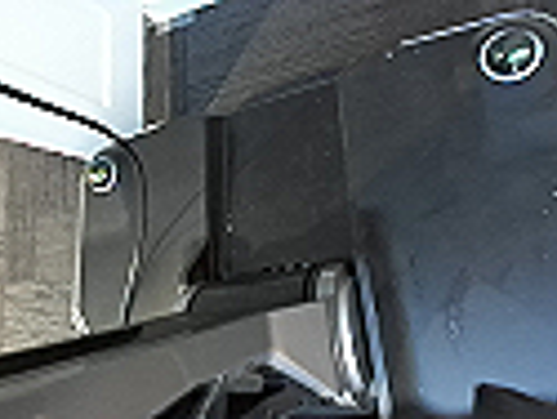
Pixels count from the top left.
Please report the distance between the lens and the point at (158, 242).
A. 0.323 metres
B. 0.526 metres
B
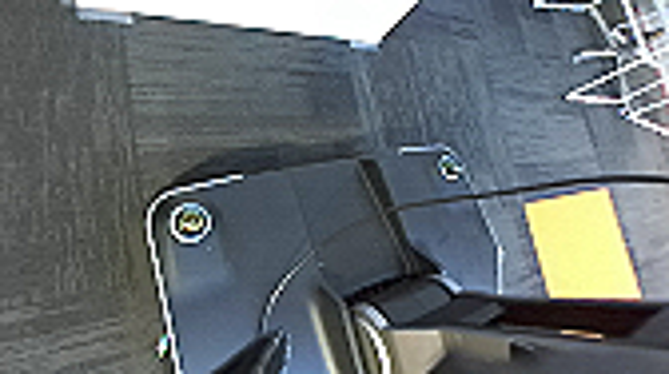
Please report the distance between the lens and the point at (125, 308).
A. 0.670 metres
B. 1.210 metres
A
